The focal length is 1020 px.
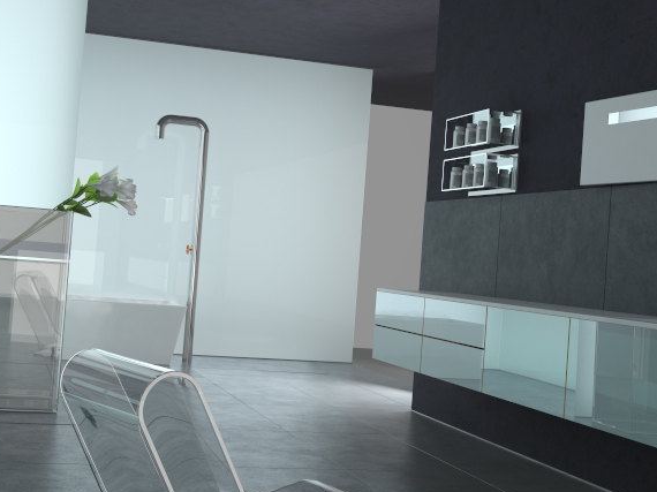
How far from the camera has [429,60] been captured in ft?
40.8

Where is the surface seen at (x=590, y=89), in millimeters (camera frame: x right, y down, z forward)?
(1720, -1034, 6837)

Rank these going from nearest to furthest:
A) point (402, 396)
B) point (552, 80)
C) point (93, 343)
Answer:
point (552, 80) < point (402, 396) < point (93, 343)

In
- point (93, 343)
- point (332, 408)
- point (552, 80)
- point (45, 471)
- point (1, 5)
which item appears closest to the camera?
point (45, 471)

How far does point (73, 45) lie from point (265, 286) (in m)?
5.16

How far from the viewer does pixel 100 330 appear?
10.9m

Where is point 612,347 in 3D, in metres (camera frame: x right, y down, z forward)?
(1.39, 0.50, 5.12)

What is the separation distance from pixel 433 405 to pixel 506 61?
9.57 feet

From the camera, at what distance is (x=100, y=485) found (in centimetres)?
531

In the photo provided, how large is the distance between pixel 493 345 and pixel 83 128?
7.20 m

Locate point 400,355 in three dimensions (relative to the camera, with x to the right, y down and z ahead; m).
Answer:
(0.53, 0.81, 7.60)

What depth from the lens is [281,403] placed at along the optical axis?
29.2 feet

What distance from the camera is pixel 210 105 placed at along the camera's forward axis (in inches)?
491

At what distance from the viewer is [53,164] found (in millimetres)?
8166

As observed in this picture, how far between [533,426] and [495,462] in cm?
43

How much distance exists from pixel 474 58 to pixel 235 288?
515cm

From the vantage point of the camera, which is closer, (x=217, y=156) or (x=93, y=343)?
(x=93, y=343)

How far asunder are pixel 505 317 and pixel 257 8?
537 cm

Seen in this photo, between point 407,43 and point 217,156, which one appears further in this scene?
point 217,156

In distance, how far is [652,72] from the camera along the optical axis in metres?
6.22

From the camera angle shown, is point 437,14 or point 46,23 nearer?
point 46,23

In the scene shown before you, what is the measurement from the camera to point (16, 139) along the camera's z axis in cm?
808

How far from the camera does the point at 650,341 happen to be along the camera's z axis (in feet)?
15.9
